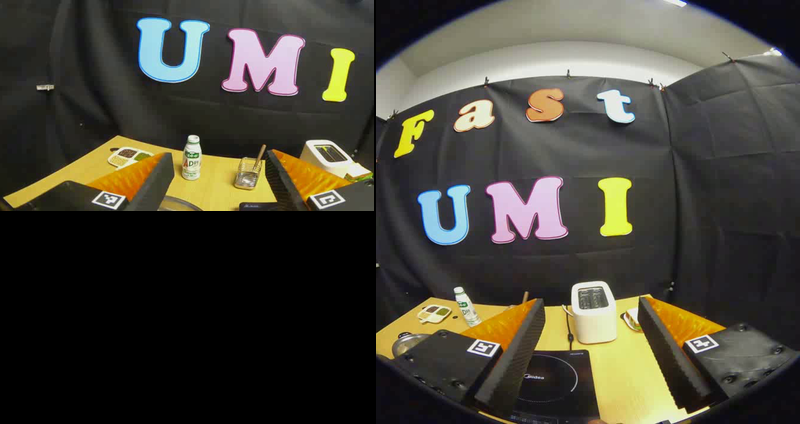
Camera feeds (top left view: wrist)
**Question:** Give me the range from the camera to the spot at (218, 52). Answer in cm. Roughly is fine. Reply in plain English.
**Answer:** It's about 77 cm away.

**Question:** Please compute the straight-line distance between the small white bottle at (192, 158) and the spot at (348, 174). Answer in cm. Roughly is fine. Reply in plain English.
**Answer:** Estimated: 58 cm.

**Question:** Is the distance from the camera to the spot at (145, 152) smaller than the distance from the camera to the wooden table at (220, 191)?
**Answer:** No.

**Question:** Compute the depth of the small white bottle at (192, 158) in camera coordinates. Answer in cm. Roughly is fine. Reply in plain English.
**Answer:** The camera is 64 cm from the small white bottle at (192, 158).

**Question:** How far is the spot at (348, 174) from where the picture was taken in cm? Roughly is fine. Reply in plain English.
**Answer:** Somewhere near 48 cm.

